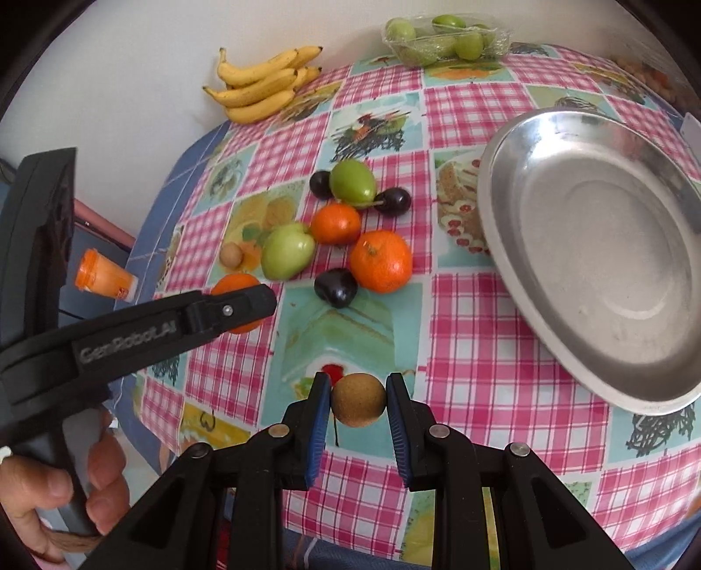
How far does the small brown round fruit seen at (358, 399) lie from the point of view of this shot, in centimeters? 11.3cm.
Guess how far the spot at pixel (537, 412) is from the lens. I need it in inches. 4.7in.
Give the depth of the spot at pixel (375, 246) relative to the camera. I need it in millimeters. 156mm.
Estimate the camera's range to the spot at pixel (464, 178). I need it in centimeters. 18.2cm.
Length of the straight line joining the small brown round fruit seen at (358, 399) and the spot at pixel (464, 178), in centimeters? 17.9cm.
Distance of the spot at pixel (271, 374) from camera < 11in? Yes.
